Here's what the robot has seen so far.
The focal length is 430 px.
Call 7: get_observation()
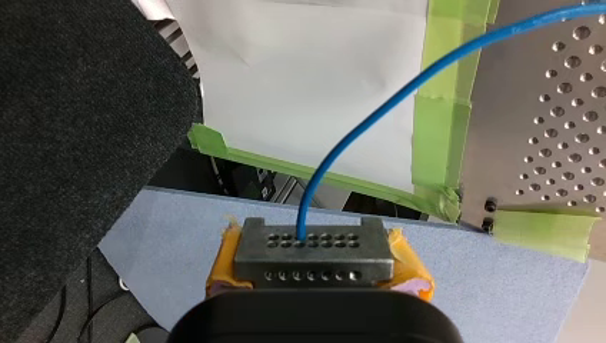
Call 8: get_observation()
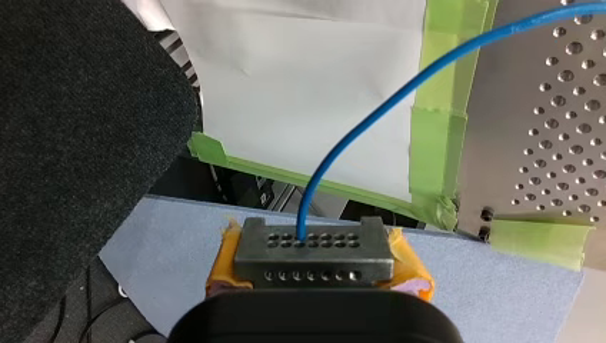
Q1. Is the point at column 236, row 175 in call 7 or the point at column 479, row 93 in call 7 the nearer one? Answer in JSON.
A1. {"estimate": "point at column 479, row 93 in call 7"}

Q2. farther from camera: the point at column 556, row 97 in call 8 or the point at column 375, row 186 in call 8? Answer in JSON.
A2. {"estimate": "point at column 375, row 186 in call 8"}

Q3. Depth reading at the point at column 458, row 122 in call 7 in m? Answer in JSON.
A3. {"estimate_m": 0.349}

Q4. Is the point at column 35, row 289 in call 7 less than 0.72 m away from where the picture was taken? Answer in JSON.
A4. {"estimate": true}

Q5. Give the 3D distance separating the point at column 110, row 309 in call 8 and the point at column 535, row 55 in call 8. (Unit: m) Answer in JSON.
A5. {"estimate_m": 0.736}

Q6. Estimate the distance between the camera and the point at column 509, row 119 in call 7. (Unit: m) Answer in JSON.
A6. {"estimate_m": 0.325}

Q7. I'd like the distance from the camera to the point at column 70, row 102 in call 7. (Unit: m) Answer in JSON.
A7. {"estimate_m": 0.398}

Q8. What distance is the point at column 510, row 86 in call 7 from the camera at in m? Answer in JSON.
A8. {"estimate_m": 0.305}

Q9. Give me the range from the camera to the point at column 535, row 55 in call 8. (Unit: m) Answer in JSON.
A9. {"estimate_m": 0.279}

